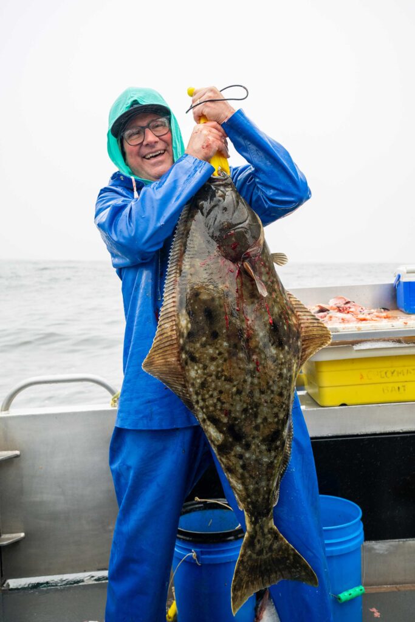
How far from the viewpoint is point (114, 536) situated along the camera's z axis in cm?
232

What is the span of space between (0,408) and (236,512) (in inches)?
81.6

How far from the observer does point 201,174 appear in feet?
5.81

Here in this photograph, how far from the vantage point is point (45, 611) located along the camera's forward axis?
128 inches

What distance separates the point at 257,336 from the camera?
1.73 metres

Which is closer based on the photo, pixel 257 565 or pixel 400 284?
pixel 257 565

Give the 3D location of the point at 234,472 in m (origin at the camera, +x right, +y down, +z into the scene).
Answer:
(0.09, 0.53, 1.79)

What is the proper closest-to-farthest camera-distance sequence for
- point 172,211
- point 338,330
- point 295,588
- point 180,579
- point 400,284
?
point 172,211
point 295,588
point 180,579
point 338,330
point 400,284

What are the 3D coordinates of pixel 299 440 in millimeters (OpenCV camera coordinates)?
(385, 544, 2275)

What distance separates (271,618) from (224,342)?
1463 millimetres

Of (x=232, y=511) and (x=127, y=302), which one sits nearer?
(x=127, y=302)

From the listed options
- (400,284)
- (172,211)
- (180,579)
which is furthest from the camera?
(400,284)

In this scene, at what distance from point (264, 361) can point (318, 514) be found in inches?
36.9

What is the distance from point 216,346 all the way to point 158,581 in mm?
1148

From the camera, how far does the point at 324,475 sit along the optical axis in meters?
3.40

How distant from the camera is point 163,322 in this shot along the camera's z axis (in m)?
1.76

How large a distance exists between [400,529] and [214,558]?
1488 millimetres

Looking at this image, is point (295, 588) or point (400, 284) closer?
point (295, 588)

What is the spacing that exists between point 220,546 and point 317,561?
568mm

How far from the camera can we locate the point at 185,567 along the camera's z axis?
2643mm

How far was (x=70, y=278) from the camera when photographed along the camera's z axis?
31.7m

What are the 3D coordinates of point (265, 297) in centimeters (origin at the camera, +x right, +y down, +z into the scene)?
(19, -4, 176)

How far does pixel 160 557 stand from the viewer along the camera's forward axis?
2.23 meters
